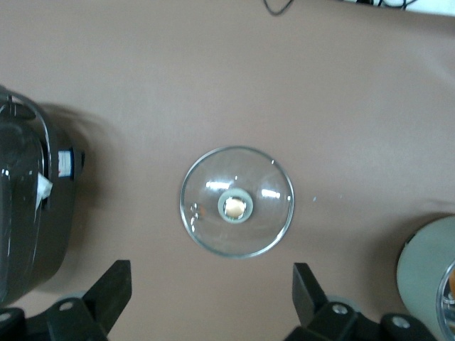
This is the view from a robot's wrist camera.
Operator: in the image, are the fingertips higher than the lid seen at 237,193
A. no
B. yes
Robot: A. no
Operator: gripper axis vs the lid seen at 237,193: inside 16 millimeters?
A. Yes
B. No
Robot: B. No
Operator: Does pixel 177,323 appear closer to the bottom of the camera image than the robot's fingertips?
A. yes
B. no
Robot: A. yes
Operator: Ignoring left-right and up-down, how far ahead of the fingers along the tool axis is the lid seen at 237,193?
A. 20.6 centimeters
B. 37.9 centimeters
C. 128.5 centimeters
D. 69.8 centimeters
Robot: B. 37.9 centimeters
